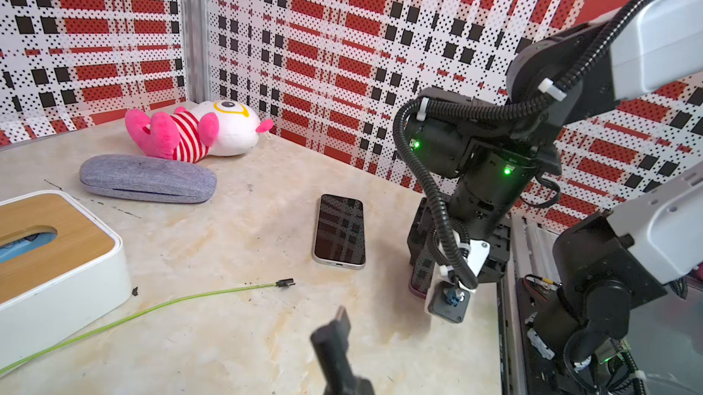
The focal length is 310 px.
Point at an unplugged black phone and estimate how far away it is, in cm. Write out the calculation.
Location: (339, 238)
Endpoints: (315, 228), (364, 234)
Apparent size = sqrt((364 - 315)^2 + (234 - 228)^2) = 49 px
Actual size: about 7.1 cm
Depth = focal length * actual size / apparent size = 310 * 7.1 / 49 = 44.9 cm
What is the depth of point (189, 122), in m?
0.47
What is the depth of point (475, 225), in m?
0.32
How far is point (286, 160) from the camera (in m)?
0.60
